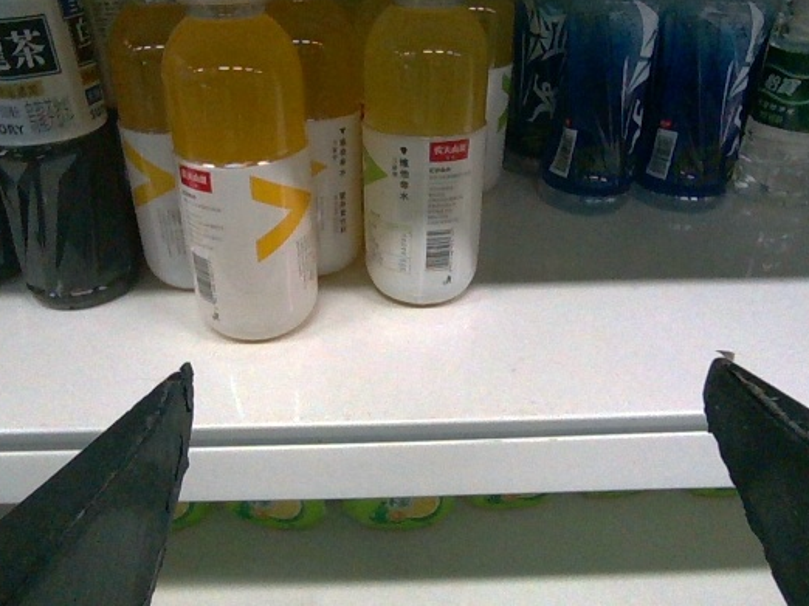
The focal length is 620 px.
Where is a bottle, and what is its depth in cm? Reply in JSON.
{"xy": [426, 48], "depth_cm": 29.3}
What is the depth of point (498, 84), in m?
0.429
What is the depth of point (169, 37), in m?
0.276
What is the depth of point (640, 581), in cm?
48.3
